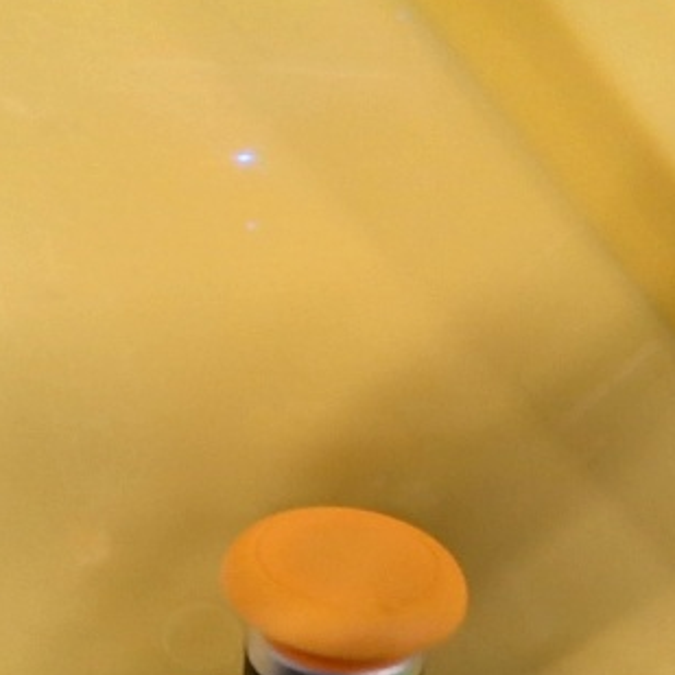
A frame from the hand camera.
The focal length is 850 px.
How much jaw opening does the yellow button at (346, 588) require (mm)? 38 mm
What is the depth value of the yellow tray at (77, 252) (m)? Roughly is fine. 0.15 m
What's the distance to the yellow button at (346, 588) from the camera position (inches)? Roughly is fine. 5 in
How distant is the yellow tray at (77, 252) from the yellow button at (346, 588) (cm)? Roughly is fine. 7 cm
